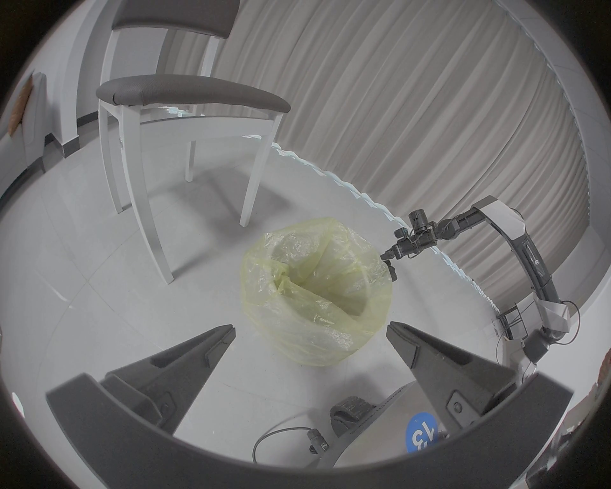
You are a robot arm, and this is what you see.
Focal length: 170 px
greater camera distance (point [304, 147], point [262, 293]) ... point [304, 147]
point [221, 301] vs point [372, 216] closest ... point [221, 301]
depth to point [290, 290] (millimetres) ... 239
point [424, 117] range from camera (millimetres) ... 895
point [318, 281] z-depth (millimetres) ... 425
point [424, 117] → point [262, 293] length (millimetres) ... 1590
